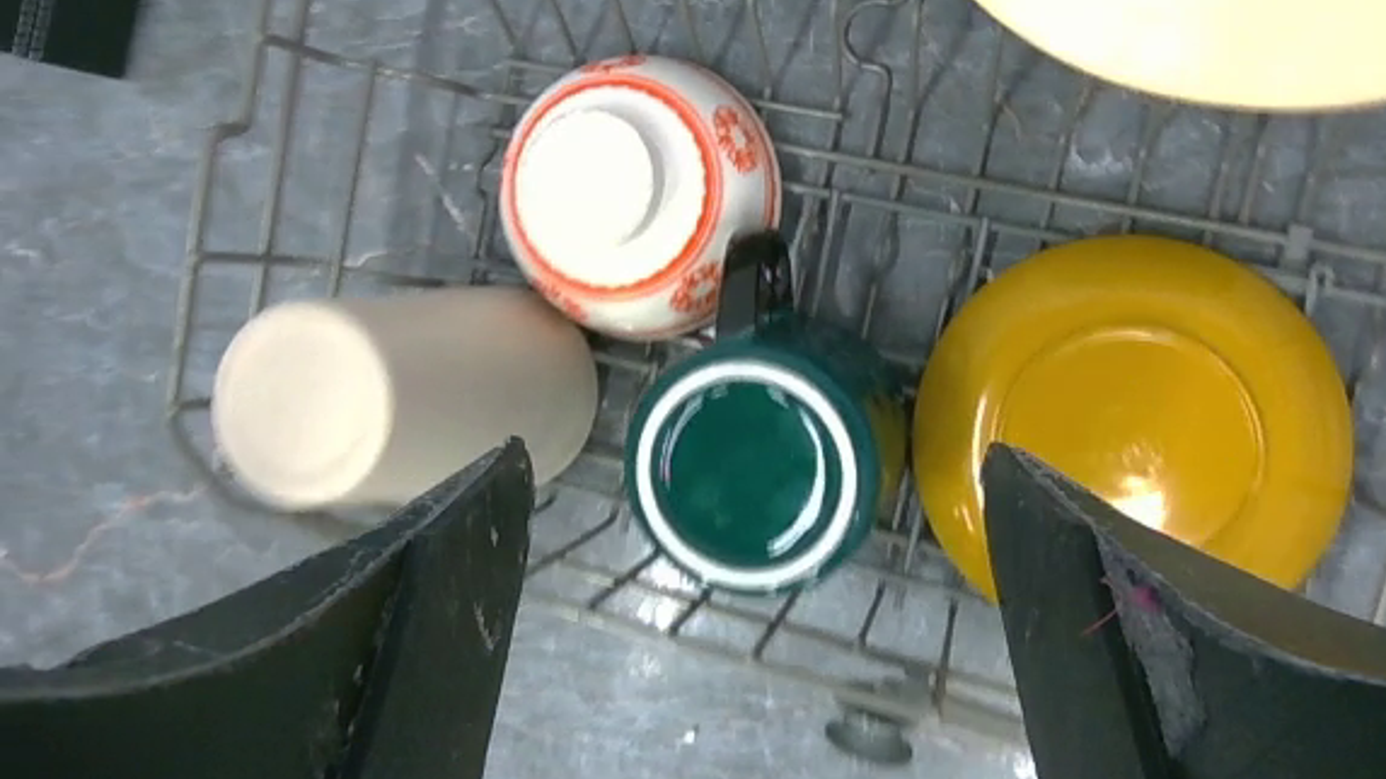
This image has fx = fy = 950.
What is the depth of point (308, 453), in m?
0.27
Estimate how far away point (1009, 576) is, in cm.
13.5
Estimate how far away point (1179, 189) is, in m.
0.35
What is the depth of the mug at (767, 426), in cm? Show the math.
True size: about 7.7 cm
Edges: (668, 366), (883, 497)
Size in pixels = sqrt((883 - 668)^2 + (497 - 366)^2) = 252 px
Depth = focal length * true size / size in pixels = 950 * 7.7 / 252 = 29.0 cm
